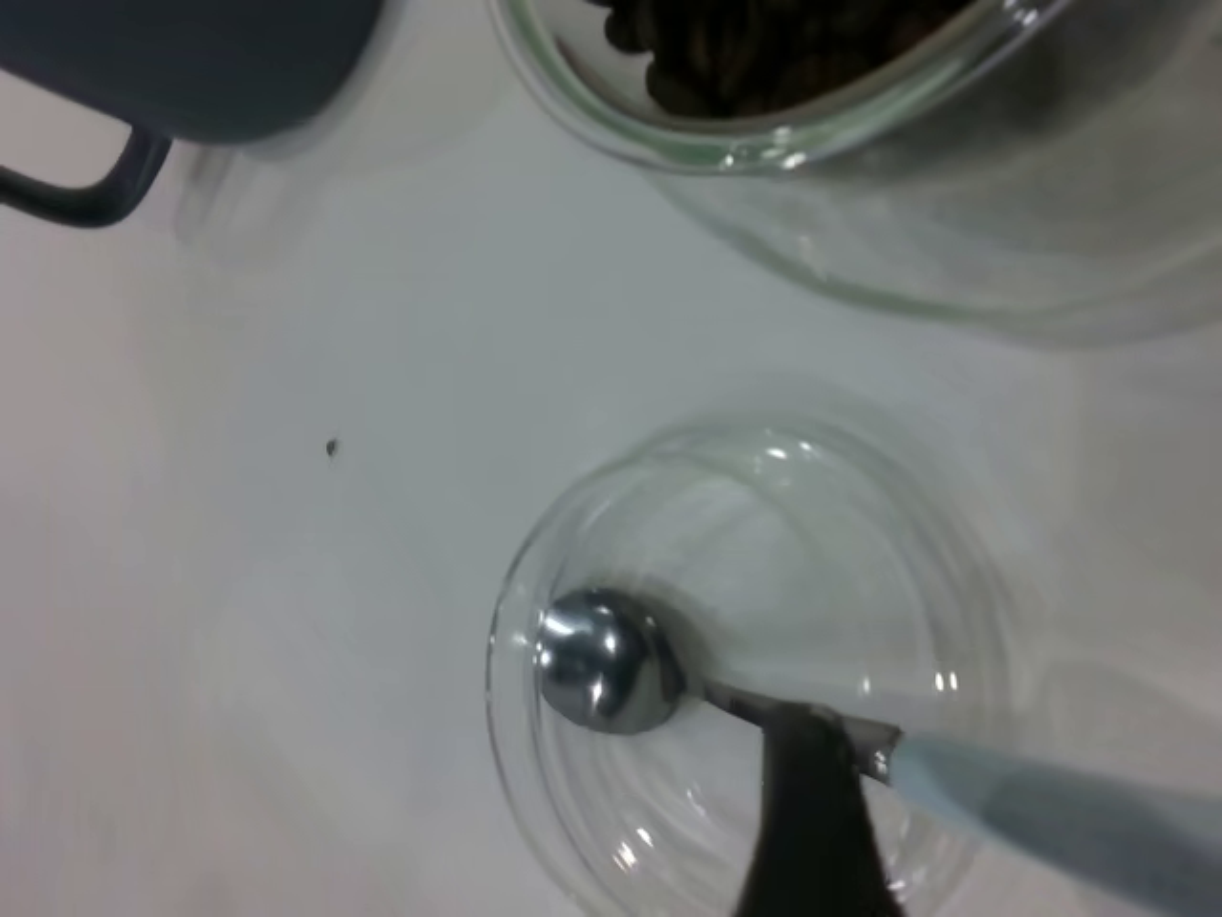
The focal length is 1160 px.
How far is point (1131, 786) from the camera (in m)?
0.160
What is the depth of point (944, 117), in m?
0.177
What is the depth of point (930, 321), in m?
0.180
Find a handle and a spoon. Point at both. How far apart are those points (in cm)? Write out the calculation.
Handle: at (1138, 841), depth ~ 16.0 cm
Spoon: at (613, 667), depth ~ 20.2 cm
Offset across the image ~ 7.3 cm
Depth offset = 20.2 - 16.0 = 4.2 cm
Distance = sqrt(offset across the image**2 + depth offset**2) = sqrt(7.3**2 + 4.2**2) = 8.4 cm
